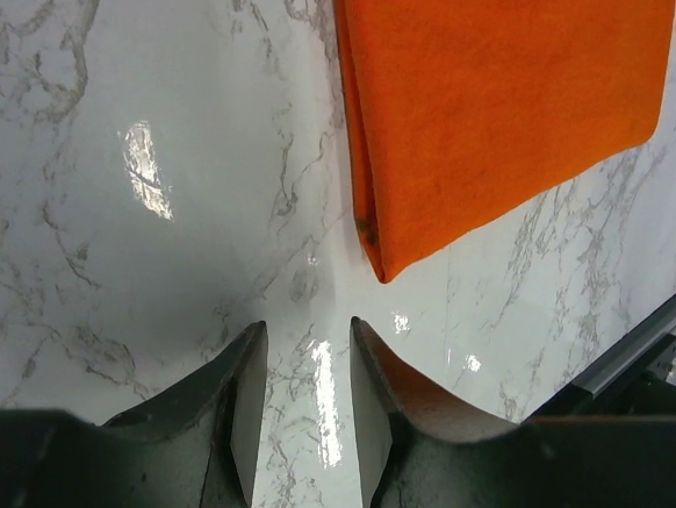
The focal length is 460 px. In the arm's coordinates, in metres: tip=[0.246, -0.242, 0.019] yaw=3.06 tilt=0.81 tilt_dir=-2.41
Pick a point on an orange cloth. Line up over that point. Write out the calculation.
Orange cloth: pixel (486, 99)
Where the gripper would land: (286, 321)
Gap right in the picture ≈ 0.074 m
Gap up in the picture ≈ 0.073 m
Picture right, in the arm's axes = (cos(yaw), sin(yaw)) = (cos(3.06), sin(3.06)) = (-0.997, 0.082)
Picture up, in the arm's axes = (-sin(yaw), cos(yaw)) = (-0.082, -0.997)
Move = gap right * picture right + gap up * picture up = 0.074 * (-0.997, 0.082) + 0.073 * (-0.082, -0.997) = (-0.080, -0.067) m
Target = tip + move = (0.246, -0.242) + (-0.080, -0.067) = (0.166, -0.309) m
Length of the move = sqrt((-0.080)^2 + (-0.067)^2) = 0.104 m
Lined up before the move (within 0.02 m)? 0.104 >= 0.02, so no
